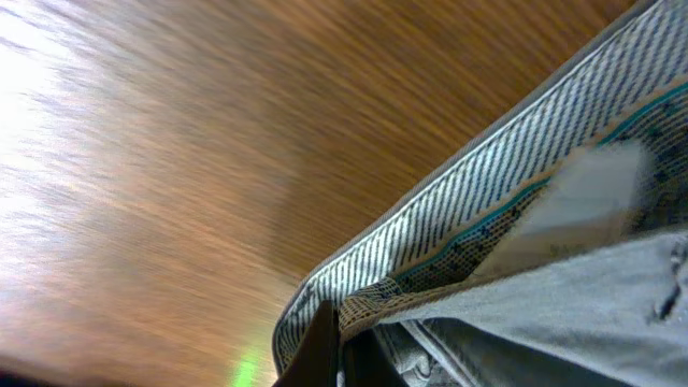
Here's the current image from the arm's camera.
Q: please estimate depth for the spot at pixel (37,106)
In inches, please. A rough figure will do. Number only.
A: 3
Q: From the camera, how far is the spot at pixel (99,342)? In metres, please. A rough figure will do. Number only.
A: 0.15
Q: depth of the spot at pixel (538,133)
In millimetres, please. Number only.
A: 87
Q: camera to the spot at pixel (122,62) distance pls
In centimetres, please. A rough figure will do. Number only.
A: 8
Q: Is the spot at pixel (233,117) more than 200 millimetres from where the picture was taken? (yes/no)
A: No.
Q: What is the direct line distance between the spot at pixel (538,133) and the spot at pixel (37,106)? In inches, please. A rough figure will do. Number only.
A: 5
